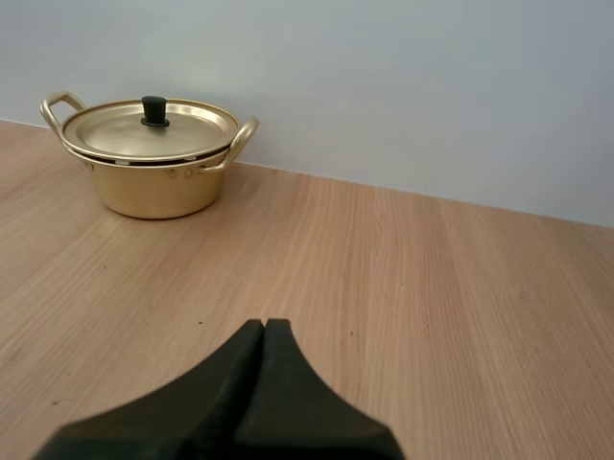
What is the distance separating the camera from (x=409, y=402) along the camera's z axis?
0.787 feet

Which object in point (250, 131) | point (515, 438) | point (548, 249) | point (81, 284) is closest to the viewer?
point (515, 438)

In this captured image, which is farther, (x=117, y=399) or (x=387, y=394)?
(x=387, y=394)

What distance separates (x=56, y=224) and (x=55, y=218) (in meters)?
0.010

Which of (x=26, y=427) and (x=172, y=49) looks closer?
(x=26, y=427)

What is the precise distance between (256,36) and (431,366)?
37.2cm

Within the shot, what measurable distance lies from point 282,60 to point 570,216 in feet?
1.313

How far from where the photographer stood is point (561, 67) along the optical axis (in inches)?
14.72

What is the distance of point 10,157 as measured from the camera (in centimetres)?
44.0

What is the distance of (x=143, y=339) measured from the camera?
257 millimetres

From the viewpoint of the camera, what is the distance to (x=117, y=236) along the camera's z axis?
0.344 m

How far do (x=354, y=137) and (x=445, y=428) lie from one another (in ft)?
1.080

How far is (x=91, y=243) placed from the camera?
33.1 centimetres

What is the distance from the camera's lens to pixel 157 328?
0.266 meters

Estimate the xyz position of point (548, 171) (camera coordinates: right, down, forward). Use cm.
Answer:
(28.2, -7.4, 43.5)

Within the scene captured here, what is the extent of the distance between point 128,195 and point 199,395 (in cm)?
32.0

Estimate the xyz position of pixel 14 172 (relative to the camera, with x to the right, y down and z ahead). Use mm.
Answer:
(-332, -70, 415)

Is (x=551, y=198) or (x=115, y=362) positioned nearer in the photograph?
(x=115, y=362)

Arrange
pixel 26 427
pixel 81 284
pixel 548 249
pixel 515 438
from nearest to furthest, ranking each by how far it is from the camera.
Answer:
pixel 26 427 < pixel 515 438 < pixel 81 284 < pixel 548 249

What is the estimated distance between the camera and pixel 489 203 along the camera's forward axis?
472 mm

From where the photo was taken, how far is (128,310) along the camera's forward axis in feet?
0.905

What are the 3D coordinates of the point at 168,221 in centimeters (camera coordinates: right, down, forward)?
(-14.1, -1.2, 37.1)

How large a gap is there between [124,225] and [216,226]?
87 millimetres
